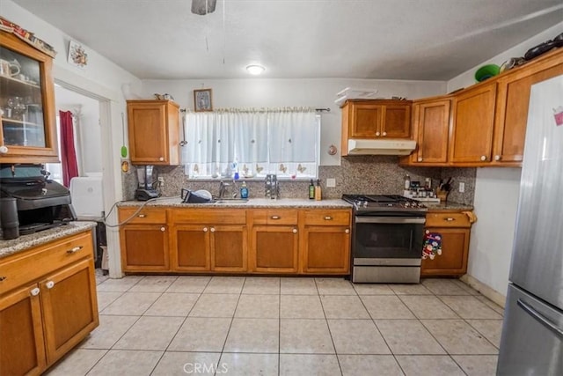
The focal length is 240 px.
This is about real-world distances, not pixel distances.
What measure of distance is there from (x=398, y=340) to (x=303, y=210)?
146cm

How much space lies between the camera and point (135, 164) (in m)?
3.12

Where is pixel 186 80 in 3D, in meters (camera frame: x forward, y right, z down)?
(3.30, -1.28, -1.45)

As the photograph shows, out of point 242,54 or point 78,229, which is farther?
point 242,54

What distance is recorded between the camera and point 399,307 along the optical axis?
2.33m

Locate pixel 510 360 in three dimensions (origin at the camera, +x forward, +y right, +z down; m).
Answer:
(1.31, 1.23, 0.93)

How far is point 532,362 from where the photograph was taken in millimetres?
1200

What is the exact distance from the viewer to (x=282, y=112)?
323 cm

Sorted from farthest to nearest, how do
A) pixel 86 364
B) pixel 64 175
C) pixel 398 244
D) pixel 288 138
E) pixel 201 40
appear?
1. pixel 64 175
2. pixel 288 138
3. pixel 398 244
4. pixel 201 40
5. pixel 86 364

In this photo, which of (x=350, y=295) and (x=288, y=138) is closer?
(x=350, y=295)

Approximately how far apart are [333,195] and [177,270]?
2.20 metres

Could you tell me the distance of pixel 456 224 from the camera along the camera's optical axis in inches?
109

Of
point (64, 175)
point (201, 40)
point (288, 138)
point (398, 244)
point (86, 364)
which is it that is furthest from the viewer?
point (64, 175)

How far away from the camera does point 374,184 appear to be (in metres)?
3.35

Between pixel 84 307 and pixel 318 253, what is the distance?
85.5 inches

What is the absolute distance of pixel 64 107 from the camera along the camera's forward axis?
391 cm

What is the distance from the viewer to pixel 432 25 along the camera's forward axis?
6.61 feet

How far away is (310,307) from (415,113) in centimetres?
251

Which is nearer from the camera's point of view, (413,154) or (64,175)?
(413,154)

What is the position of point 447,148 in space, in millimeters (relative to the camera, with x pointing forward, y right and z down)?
(2746, 1861, -444)

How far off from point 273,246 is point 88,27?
2675 mm

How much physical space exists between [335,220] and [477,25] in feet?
6.99

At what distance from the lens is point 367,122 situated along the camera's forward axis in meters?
2.98
